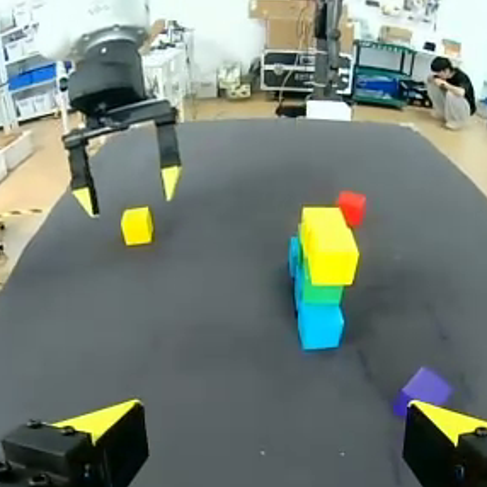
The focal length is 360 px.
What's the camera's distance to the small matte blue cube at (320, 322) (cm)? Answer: The camera is 27.6 cm from the small matte blue cube at (320, 322).
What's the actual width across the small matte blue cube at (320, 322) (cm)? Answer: Something like 3.5 cm.
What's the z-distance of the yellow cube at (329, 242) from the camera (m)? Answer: The depth is 0.251 m.
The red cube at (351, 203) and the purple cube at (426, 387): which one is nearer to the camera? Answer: the purple cube
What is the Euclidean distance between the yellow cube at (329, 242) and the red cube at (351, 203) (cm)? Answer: Around 18.0 cm, point to point.
